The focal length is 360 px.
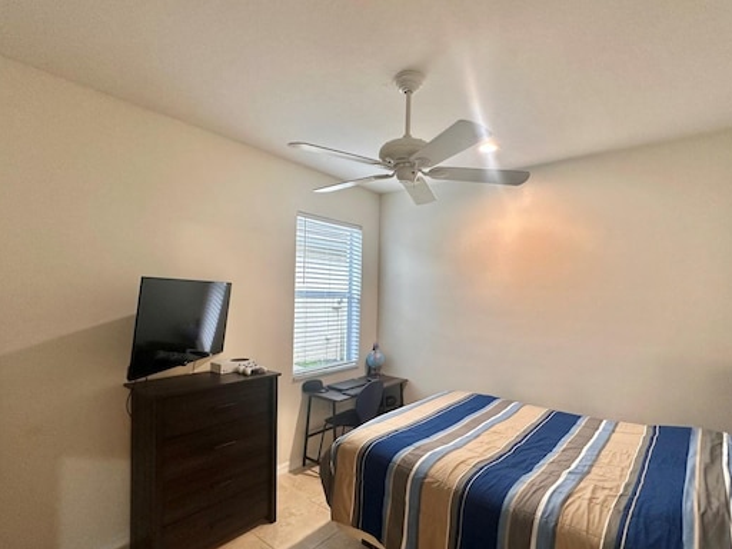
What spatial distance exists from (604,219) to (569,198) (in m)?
0.31

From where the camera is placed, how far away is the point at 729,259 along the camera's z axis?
2166 millimetres

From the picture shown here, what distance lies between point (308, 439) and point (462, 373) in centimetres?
155

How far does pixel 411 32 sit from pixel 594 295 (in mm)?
2228

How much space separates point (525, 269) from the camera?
2975 mm

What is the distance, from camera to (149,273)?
2.33 meters

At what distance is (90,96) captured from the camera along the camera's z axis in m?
2.17

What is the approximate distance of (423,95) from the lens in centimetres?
203

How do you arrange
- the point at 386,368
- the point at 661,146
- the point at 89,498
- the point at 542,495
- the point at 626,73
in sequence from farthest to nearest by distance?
the point at 386,368 > the point at 661,146 > the point at 89,498 > the point at 626,73 > the point at 542,495

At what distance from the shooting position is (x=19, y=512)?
6.03ft

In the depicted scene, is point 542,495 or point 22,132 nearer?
point 542,495

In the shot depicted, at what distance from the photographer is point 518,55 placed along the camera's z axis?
1.66m

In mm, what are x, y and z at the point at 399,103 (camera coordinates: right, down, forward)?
(207, -983, 2140)

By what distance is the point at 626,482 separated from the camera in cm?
151

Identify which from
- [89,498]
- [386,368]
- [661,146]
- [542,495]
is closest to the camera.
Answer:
[542,495]

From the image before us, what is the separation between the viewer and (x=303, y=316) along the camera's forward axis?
3310 millimetres

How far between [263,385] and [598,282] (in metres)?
2.56

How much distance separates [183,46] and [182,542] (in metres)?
2.53

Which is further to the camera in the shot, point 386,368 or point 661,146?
point 386,368

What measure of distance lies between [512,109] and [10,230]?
274 cm

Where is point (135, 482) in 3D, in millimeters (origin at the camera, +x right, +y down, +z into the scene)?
(-1354, 1237, 2123)

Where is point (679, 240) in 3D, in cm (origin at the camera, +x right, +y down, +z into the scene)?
(215, -23, 234)

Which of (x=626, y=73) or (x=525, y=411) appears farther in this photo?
(x=525, y=411)
